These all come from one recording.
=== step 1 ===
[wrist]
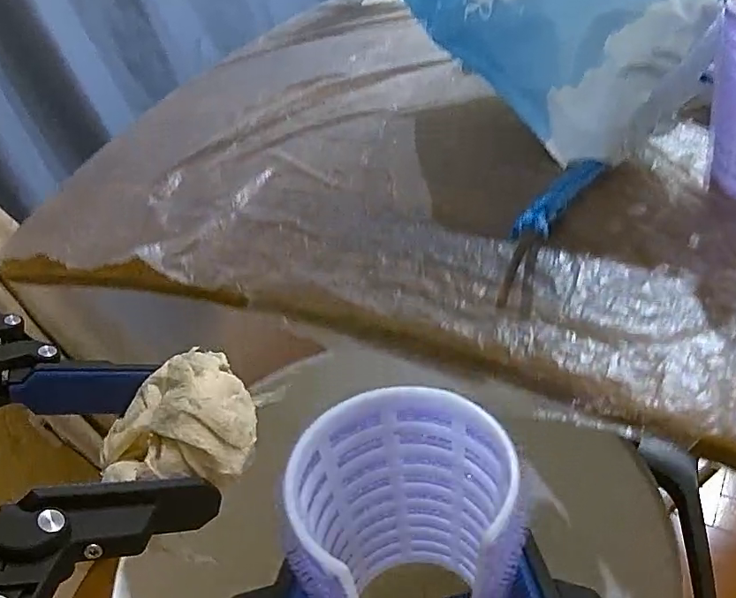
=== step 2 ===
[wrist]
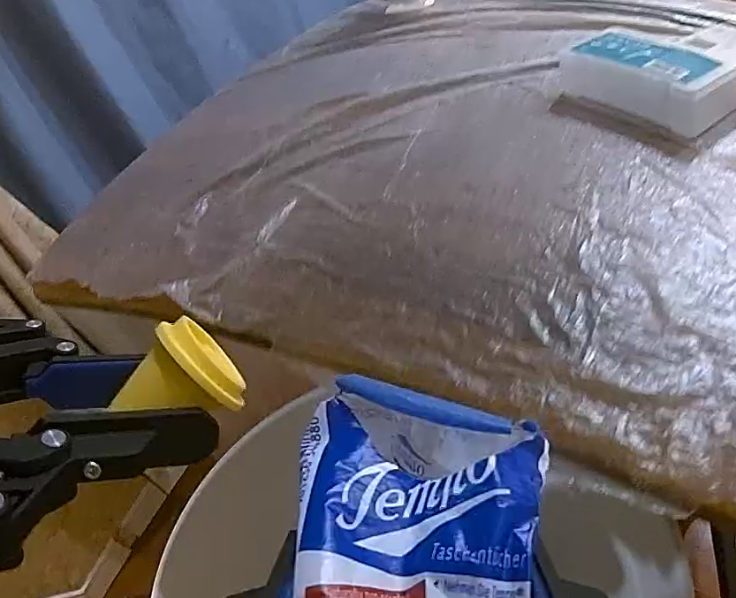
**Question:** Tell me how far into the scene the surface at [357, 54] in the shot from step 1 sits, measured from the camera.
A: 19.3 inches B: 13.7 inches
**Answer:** B: 13.7 inches

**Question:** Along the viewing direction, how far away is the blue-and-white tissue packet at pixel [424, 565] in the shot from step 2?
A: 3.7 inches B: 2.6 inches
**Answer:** A: 3.7 inches

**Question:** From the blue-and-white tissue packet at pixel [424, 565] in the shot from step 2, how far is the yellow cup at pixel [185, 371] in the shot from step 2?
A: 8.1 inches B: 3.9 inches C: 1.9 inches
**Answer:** B: 3.9 inches

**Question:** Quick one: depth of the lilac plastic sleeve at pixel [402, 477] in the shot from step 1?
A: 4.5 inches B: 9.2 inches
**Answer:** A: 4.5 inches

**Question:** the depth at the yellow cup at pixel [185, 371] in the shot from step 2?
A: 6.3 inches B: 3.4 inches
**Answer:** A: 6.3 inches

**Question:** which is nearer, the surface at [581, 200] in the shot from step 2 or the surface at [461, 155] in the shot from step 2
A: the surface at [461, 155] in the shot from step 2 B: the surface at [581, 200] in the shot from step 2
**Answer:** B: the surface at [581, 200] in the shot from step 2

